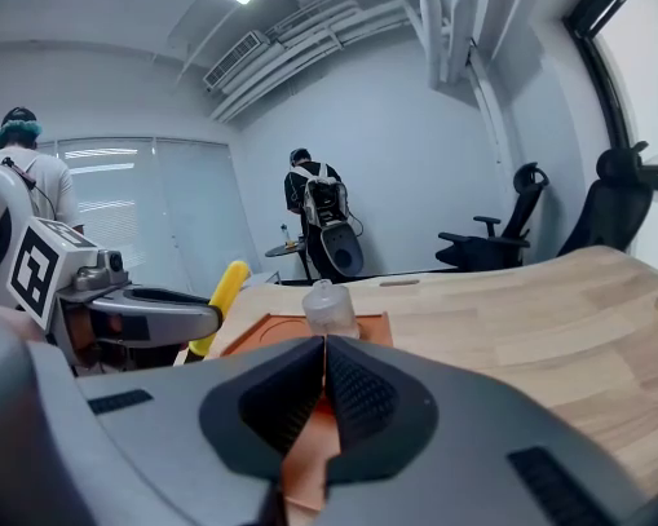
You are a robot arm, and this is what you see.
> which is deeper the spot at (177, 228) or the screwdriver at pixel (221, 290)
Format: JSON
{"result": "spot at (177, 228)"}
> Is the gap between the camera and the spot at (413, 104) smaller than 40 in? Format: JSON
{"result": false}
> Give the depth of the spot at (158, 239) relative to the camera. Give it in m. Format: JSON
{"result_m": 1.624}
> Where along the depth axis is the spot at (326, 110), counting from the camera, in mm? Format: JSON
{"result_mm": 1807}
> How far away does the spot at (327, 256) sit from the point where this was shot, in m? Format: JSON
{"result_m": 1.539}
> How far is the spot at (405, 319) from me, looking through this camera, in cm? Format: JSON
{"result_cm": 39.5}
